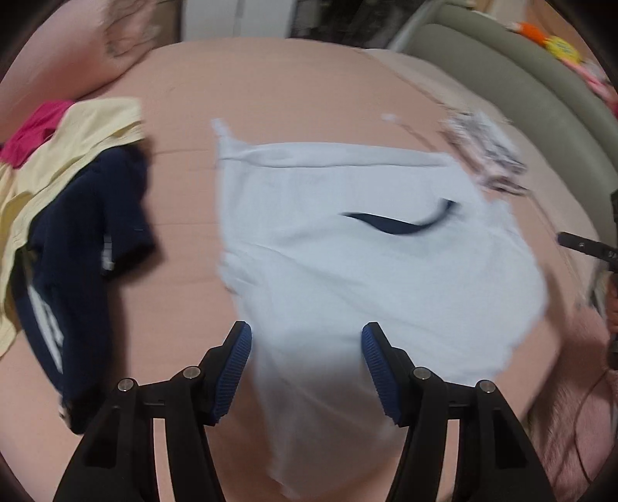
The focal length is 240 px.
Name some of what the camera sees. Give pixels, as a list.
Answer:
- grey-green headboard [513,80]
- pale blue garment [370,262]

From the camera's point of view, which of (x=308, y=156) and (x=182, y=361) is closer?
(x=182, y=361)

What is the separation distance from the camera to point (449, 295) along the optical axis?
22.9cm

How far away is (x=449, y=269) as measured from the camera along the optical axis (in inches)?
9.67

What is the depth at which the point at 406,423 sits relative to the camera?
0.063m

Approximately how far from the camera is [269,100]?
37.4cm

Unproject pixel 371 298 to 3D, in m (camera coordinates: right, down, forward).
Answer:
(0.059, 0.030, 0.209)

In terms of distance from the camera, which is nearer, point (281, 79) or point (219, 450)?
point (219, 450)

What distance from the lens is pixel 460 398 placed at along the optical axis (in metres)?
0.063

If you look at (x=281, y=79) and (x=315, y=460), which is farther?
(x=281, y=79)

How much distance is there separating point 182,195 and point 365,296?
22.0cm

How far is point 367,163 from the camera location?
1.044ft

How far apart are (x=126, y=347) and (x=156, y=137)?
307mm

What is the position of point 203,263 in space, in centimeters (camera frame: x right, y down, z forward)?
(-9.3, -0.1, 20.3)

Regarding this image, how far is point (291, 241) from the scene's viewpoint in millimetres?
221

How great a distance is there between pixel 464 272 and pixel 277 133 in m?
0.324

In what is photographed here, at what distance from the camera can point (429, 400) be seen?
62mm

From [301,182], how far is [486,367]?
0.305 m
